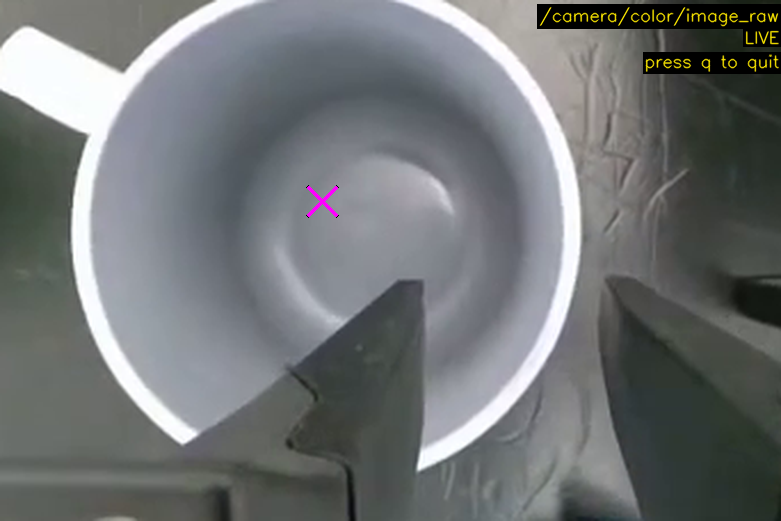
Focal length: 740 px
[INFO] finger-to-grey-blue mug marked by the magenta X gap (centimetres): 11.5
